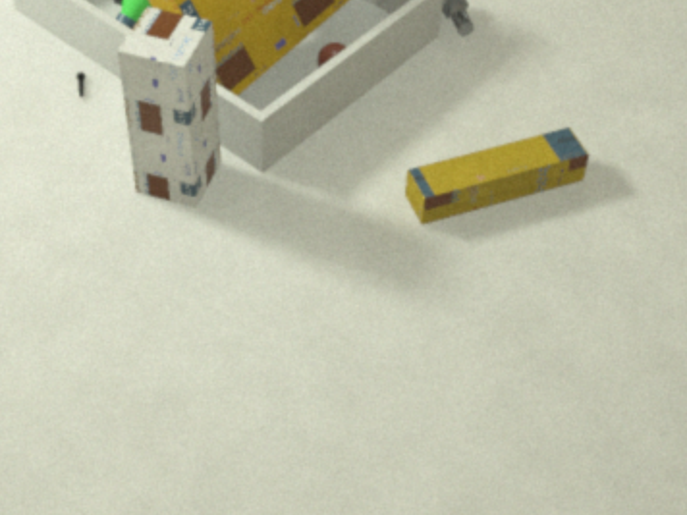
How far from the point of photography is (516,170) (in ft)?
4.40

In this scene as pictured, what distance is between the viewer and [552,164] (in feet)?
4.43

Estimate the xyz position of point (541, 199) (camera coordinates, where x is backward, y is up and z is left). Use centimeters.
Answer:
(-137.1, 6.0, -20.4)

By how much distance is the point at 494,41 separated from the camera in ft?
5.03

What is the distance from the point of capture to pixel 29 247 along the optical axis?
131.2 cm

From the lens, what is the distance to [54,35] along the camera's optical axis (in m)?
1.52

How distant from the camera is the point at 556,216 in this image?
1.36m

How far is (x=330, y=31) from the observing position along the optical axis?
5.027ft

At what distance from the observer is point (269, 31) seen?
1.42m

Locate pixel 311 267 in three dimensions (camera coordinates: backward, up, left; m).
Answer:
(-1.305, -0.009, 0.031)

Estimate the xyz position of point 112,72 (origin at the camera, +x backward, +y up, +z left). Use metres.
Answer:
(-1.478, 0.208, 0.259)

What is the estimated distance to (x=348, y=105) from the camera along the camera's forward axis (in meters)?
1.45
